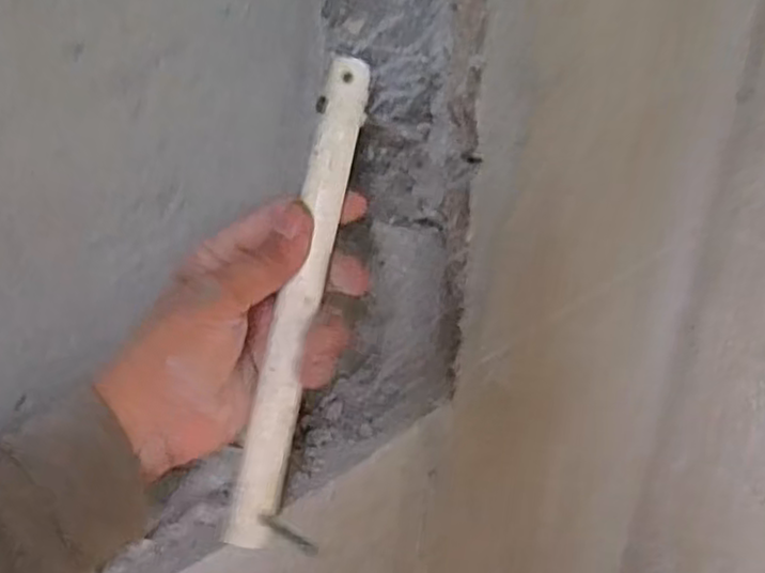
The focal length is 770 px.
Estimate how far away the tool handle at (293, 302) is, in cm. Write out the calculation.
Endpoints: (330, 64), (272, 537)
Real size ≈ 22.4 cm
Size in pixels = √((330 - 272)² + (537 - 64)²) = 477 px
Distance from the camera = focal length · real size / size in pixels = 770 · 22.4 / 477 = 36.2 cm
